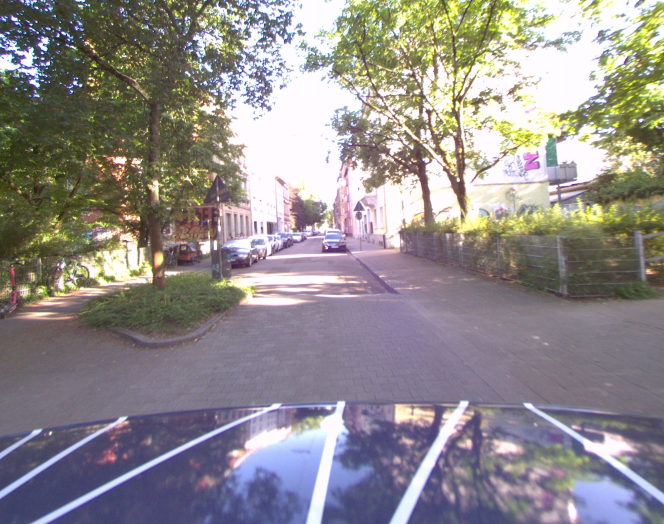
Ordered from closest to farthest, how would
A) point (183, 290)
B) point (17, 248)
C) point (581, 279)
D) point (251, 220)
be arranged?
point (581, 279) < point (183, 290) < point (17, 248) < point (251, 220)

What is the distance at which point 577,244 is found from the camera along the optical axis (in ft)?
20.6

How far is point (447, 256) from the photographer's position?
1260 centimetres

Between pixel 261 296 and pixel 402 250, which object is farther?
pixel 402 250

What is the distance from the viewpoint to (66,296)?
11.4 metres

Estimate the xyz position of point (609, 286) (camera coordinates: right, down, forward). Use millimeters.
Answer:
(5032, 428, 6538)

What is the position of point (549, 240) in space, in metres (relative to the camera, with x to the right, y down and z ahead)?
(4.46, -0.46, 7.32)

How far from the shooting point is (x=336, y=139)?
16.6m

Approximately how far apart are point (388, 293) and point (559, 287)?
14.2ft

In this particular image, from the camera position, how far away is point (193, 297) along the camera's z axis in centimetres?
772

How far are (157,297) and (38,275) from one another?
5171mm

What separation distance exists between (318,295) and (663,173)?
631 inches

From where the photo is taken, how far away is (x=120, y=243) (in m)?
15.6

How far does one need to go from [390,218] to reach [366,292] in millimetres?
14280

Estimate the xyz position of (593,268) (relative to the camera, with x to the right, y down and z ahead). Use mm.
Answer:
(4595, 110, 6300)

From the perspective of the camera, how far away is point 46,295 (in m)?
10.6

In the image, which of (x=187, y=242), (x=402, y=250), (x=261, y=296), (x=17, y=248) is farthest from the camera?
(x=187, y=242)

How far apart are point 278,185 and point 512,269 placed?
183 ft

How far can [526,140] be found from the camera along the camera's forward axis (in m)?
11.0

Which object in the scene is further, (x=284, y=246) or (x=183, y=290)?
(x=284, y=246)

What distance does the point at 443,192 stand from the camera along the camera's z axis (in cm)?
2380

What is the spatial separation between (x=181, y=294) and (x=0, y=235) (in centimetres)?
746

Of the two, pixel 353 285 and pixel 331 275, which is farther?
pixel 331 275
